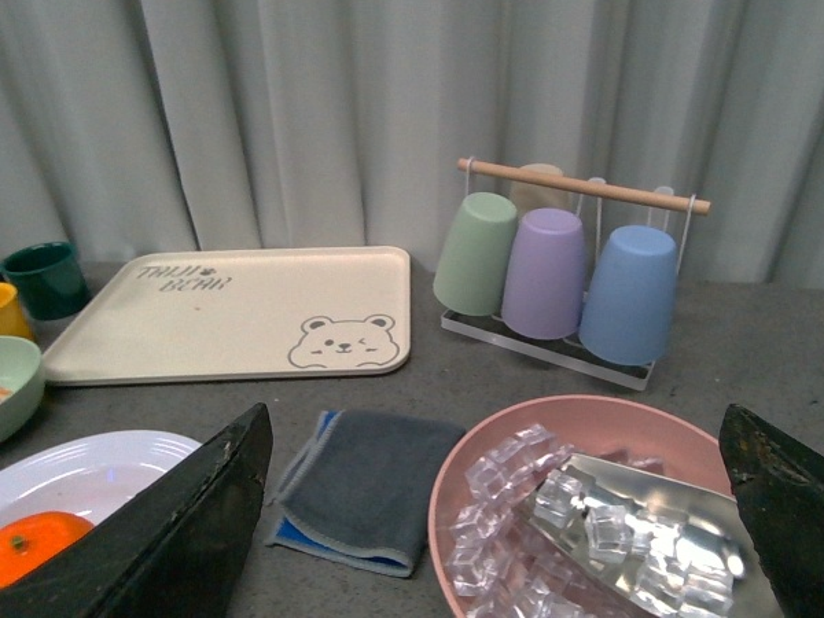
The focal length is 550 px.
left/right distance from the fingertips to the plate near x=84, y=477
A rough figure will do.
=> 28 cm to the left
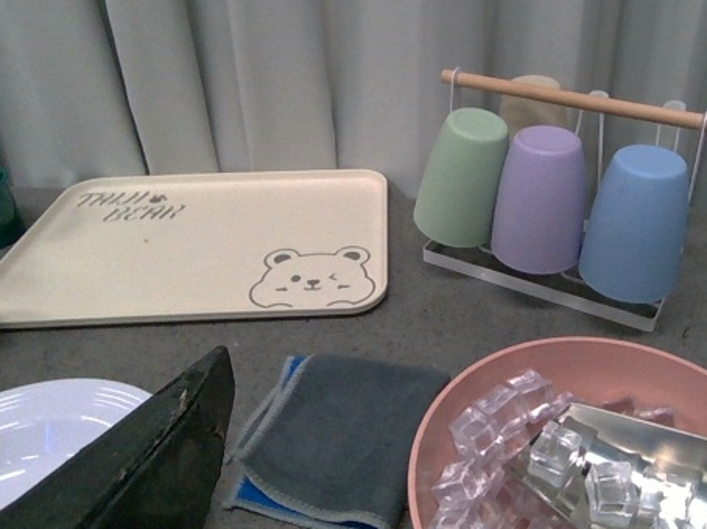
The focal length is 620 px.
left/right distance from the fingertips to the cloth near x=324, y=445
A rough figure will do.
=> 8 cm to the left
